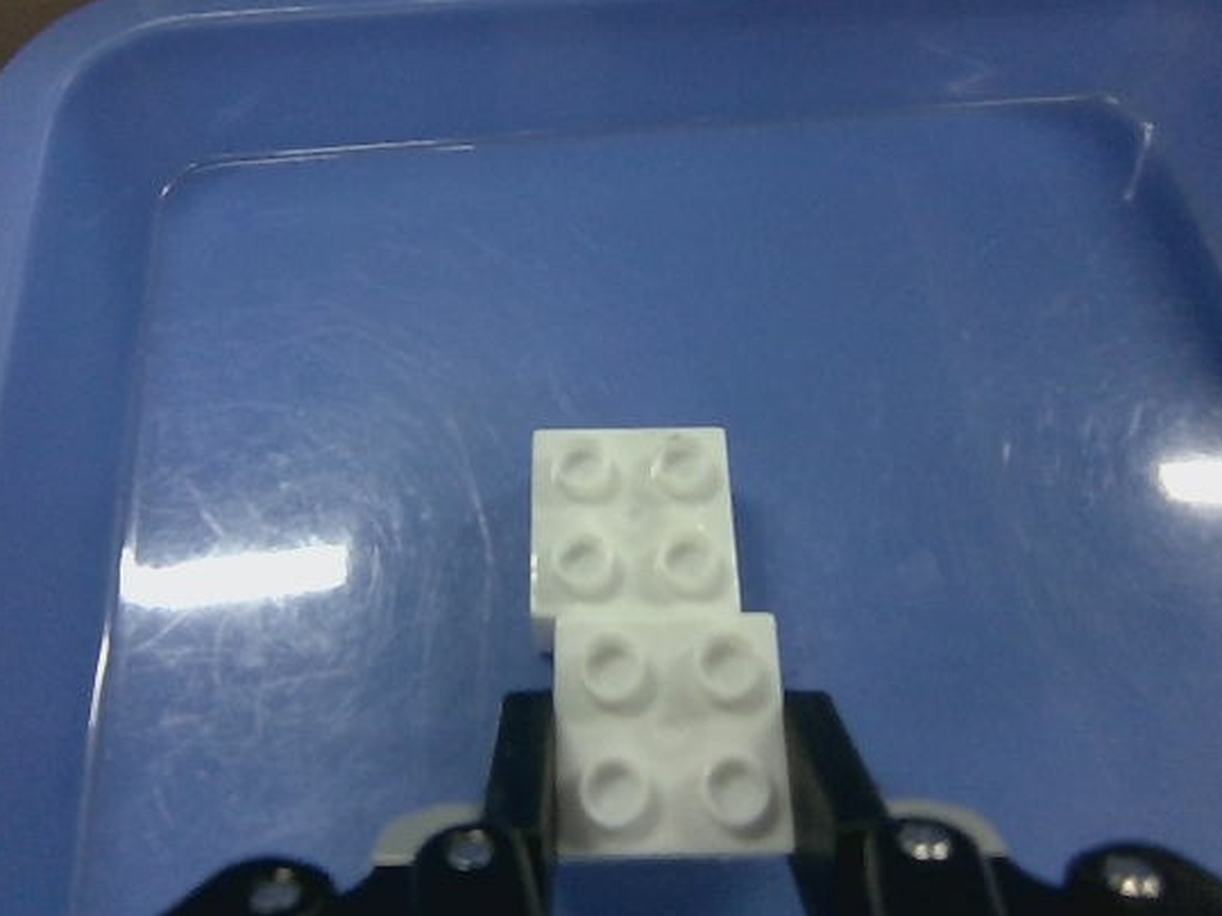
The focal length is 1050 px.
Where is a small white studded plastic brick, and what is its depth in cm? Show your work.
Pixel: (667, 704)
Endpoints: (671, 620), (675, 856)
Size in the image = sqrt((675 - 671)^2 + (856 - 620)^2) = 236 px
Real size: about 3.1 cm
Depth = focal length * real size / size in the image = 1050 * 3.1 / 236 = 13.8 cm
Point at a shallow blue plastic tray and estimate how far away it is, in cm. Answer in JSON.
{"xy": [935, 216], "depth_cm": 22.5}
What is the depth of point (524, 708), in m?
0.15
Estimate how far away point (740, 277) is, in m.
0.22
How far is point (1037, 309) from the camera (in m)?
0.21
